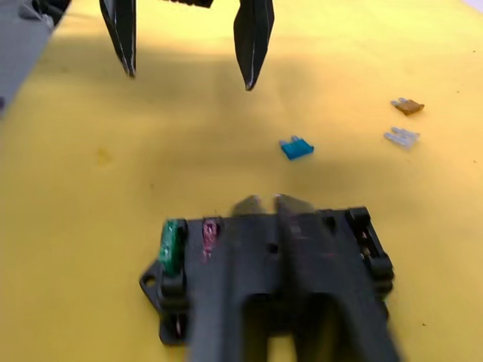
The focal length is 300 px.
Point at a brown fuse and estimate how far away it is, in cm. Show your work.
Pixel: (406, 105)
Endpoints: (392, 101), (419, 111)
Size in pixels = √((419 - 392)² + (111 - 101)²) = 29 px
Physical size ≈ 2.1 cm
Distance = focal length × physical size / size in pixels = 300 × 2.1 / 29 = 21.7 cm
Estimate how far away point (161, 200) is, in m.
0.161
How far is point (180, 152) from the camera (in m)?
0.186
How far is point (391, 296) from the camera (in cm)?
13.1
